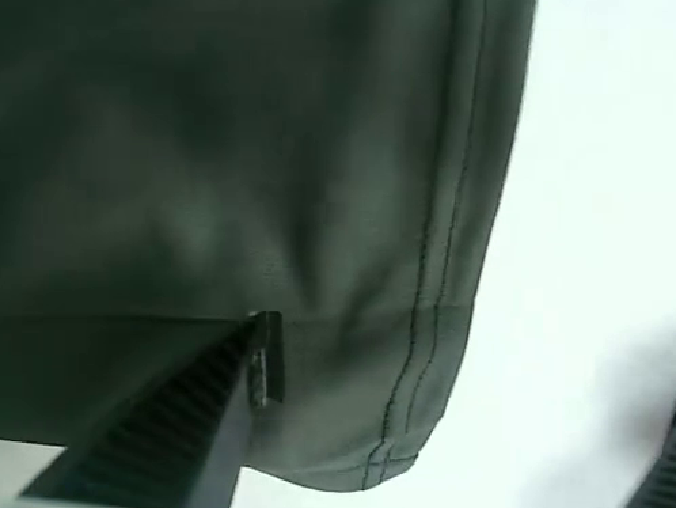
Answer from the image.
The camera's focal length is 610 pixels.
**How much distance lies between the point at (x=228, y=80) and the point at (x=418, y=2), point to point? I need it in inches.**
1.9

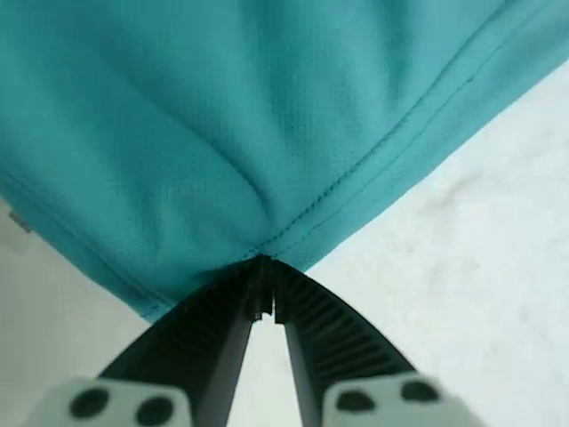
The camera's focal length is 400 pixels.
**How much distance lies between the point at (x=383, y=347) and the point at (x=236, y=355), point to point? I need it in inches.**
1.5

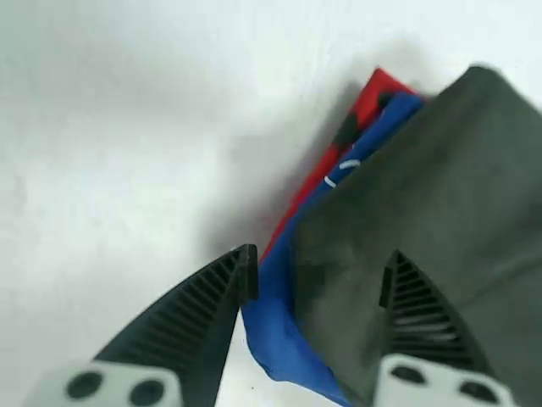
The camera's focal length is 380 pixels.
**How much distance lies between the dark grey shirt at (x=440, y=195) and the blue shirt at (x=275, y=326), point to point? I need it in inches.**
3.4

